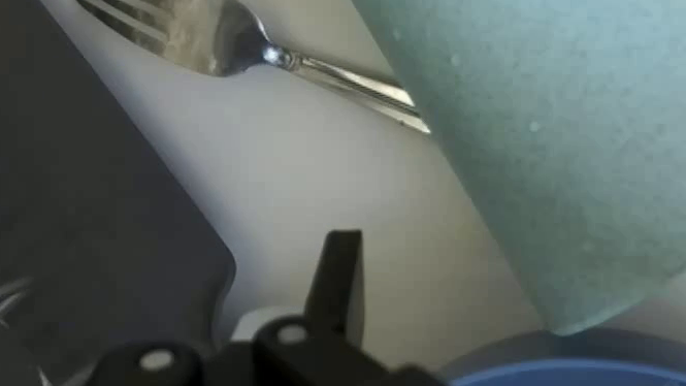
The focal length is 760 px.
the spot at (320, 40) depth value	251 mm
depth reading for the spot at (556, 99)	146 mm
viewer distance to the spot at (468, 237)	252 mm
the spot at (550, 101) depth	147 mm
the spot at (319, 234) behind the spot at (530, 62) (depth)	119 mm
